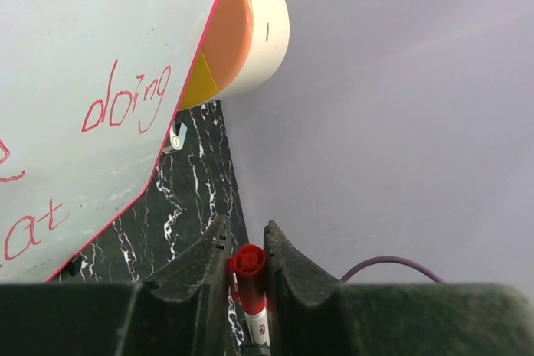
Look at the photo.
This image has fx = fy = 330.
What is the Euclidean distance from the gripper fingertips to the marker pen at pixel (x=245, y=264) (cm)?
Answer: 3.3
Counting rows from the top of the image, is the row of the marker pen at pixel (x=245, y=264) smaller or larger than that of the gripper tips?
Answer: larger
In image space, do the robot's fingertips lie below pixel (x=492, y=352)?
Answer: no
